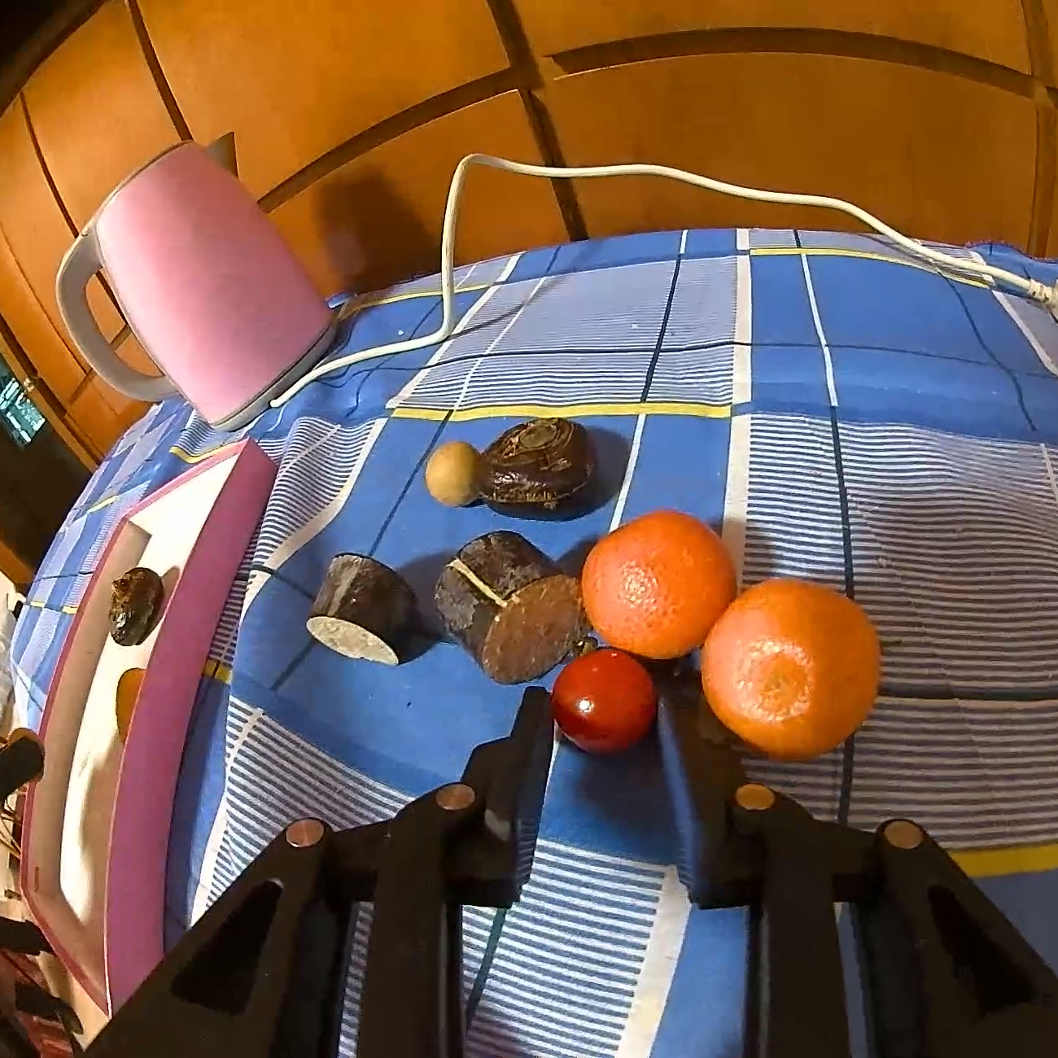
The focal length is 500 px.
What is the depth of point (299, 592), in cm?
16.7
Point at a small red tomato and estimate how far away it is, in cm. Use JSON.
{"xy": [602, 699], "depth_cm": 11.2}
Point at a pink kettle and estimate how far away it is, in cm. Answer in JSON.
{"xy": [213, 291], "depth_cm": 23.3}
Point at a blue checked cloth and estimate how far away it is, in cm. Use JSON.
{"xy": [751, 387], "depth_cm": 19.3}
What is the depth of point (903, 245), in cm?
22.6
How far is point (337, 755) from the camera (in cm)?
13.1
